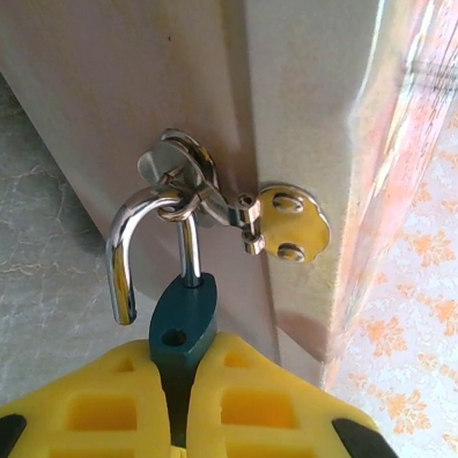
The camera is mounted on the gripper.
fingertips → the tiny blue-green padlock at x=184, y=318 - 0.017 metres
